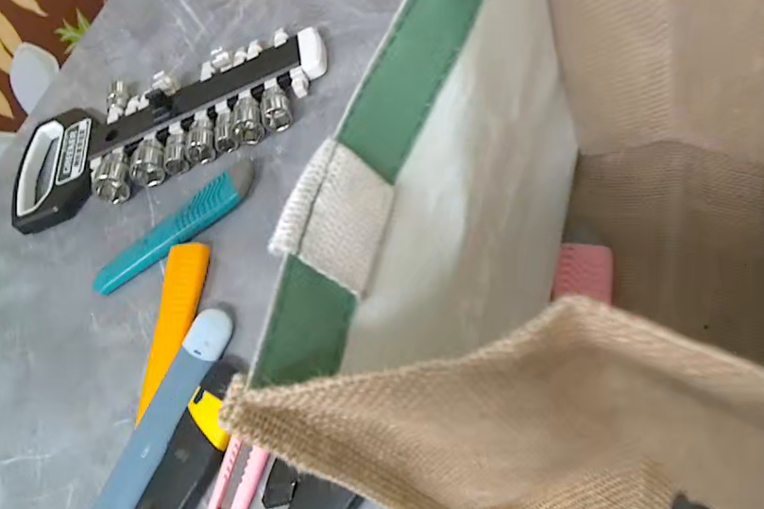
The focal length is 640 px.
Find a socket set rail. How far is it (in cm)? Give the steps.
Pixel: (176, 127)
Edge pixels: (14, 188), (325, 53)
Apparent size = √((325 − 14)² + (188 − 53)²) = 339 px
True size ≈ 32.5 cm
Distance = focal length × true size / apparent size = 640 × 32.5 / 339 = 61.4 cm
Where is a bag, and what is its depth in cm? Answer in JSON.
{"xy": [730, 68], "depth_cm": 32.5}
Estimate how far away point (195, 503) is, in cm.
40.4
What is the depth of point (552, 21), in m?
0.339
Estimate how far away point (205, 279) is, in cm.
48.9
